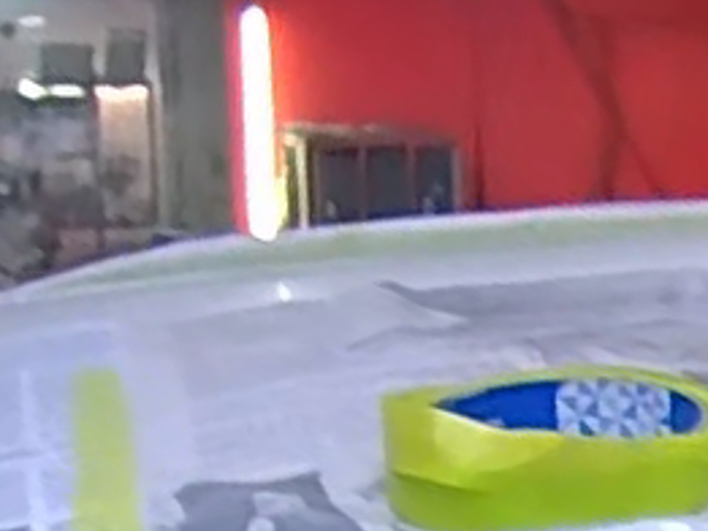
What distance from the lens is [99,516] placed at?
1.482ft

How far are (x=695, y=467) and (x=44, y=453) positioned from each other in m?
0.219

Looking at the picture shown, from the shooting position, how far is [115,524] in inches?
17.34

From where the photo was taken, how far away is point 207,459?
1.607 feet

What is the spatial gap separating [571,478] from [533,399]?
0.267ft

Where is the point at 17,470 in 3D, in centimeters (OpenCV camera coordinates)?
(-10.1, 6.2, 50.9)

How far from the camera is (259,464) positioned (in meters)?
0.485

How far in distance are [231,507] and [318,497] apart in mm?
23

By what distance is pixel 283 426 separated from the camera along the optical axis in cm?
52.7

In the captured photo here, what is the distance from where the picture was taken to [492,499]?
391mm

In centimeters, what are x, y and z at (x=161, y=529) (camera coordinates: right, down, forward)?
(-5.0, 6.8, 42.9)

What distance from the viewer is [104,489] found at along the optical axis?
1.550ft

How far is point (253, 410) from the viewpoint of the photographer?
21.56 inches

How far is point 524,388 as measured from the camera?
1.558ft

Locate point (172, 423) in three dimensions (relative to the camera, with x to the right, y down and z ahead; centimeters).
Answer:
(-5.8, 5.0, 53.4)
